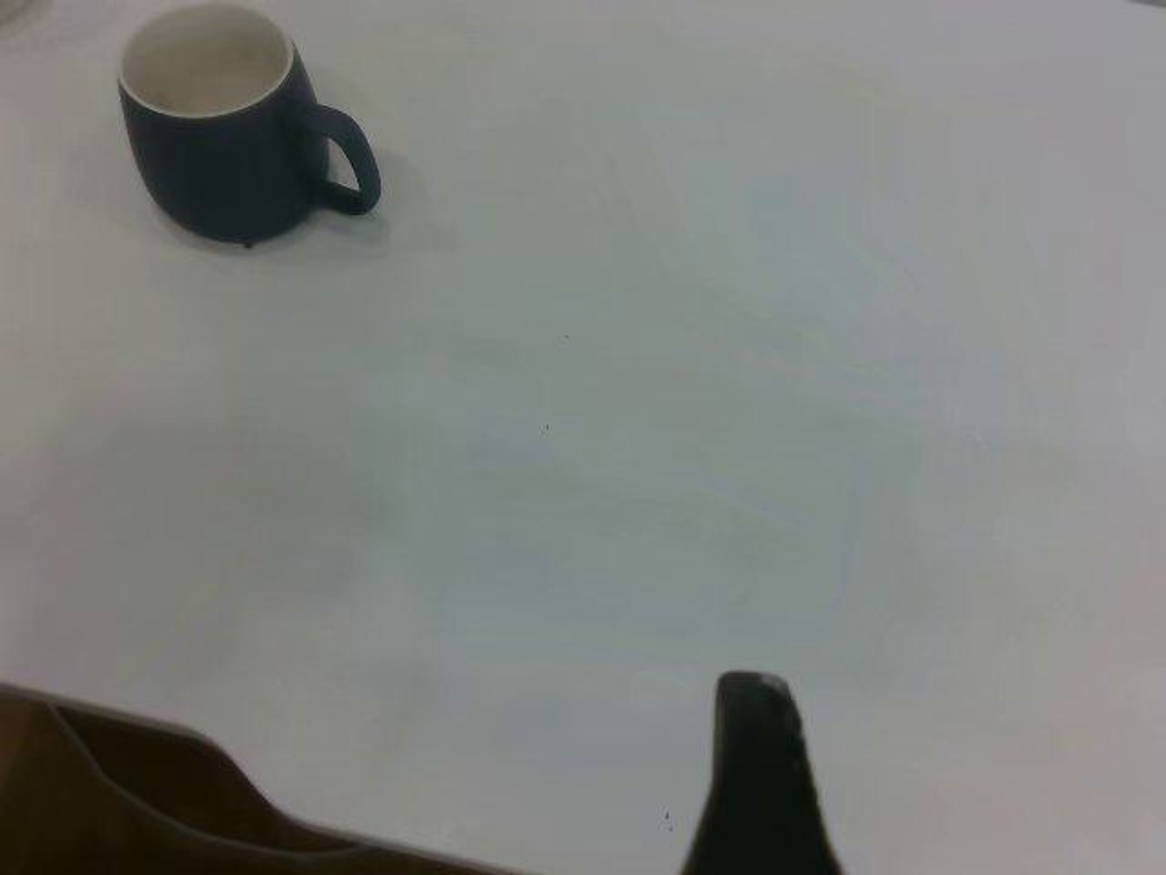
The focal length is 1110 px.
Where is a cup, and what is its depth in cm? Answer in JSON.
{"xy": [228, 130], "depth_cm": 50.2}
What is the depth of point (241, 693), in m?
0.465
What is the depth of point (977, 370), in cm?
55.3
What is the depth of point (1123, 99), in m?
0.648
